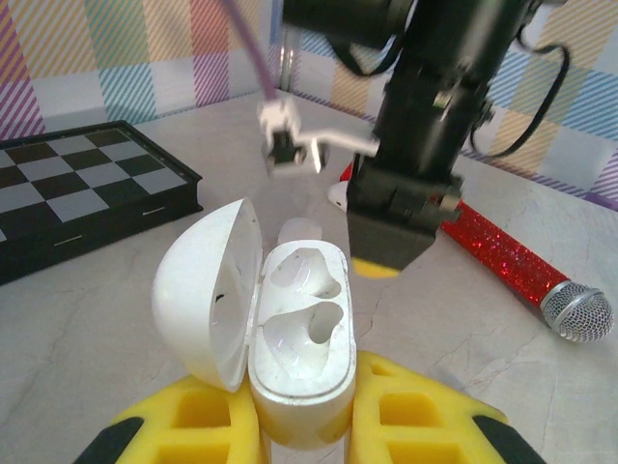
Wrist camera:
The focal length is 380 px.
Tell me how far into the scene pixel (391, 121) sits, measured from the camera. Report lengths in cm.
about 22.5 cm

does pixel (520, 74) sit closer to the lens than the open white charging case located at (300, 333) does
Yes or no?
no

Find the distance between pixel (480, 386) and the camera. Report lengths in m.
about 0.289 m

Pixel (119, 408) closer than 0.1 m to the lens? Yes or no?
no

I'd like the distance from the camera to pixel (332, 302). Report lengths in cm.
about 7.8 cm

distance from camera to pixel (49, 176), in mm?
about 368 mm

